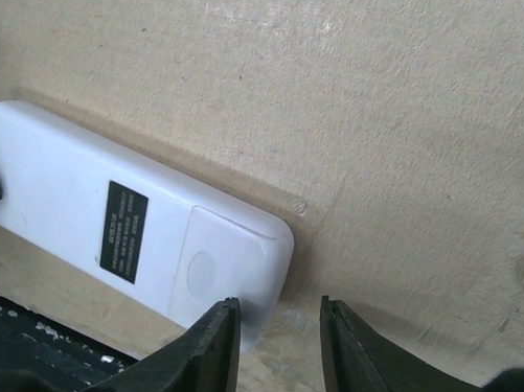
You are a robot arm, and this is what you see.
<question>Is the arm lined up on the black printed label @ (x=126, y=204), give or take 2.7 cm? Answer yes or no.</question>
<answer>no</answer>
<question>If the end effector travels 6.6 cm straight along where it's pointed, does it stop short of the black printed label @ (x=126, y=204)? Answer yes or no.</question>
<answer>no</answer>
